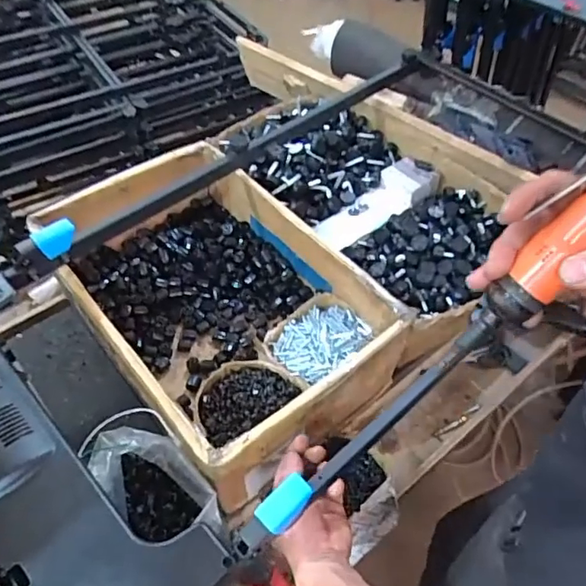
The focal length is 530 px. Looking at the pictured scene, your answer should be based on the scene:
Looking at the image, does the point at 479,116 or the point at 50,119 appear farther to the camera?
the point at 50,119

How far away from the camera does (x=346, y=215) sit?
981 mm

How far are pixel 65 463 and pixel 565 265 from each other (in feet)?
1.627

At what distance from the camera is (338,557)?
1.797 ft

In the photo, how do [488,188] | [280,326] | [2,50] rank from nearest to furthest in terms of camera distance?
1. [280,326]
2. [488,188]
3. [2,50]

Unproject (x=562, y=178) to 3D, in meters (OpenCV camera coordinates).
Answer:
(0.187, -0.080, 0.372)

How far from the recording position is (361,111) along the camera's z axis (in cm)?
107.6

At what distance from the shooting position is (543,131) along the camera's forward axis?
95.5 centimetres

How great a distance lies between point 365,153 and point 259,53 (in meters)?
0.370

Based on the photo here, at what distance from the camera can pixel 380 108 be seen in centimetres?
107.5

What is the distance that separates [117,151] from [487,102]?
112.0 cm

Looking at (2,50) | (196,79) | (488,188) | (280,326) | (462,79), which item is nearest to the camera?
(280,326)

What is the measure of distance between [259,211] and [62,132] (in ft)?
3.097

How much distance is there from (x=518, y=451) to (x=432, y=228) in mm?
792

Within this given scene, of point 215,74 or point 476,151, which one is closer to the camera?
point 476,151

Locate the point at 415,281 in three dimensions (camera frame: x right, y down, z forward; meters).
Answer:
(0.198, -0.018, 0.865)

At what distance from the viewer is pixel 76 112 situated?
5.083ft

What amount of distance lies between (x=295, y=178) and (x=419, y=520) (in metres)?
0.981

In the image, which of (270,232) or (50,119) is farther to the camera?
(50,119)

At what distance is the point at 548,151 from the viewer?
951mm

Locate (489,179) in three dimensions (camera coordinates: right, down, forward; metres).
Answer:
(0.344, -0.198, 0.936)

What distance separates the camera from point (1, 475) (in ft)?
1.749

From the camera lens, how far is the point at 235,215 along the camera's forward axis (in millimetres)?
1016
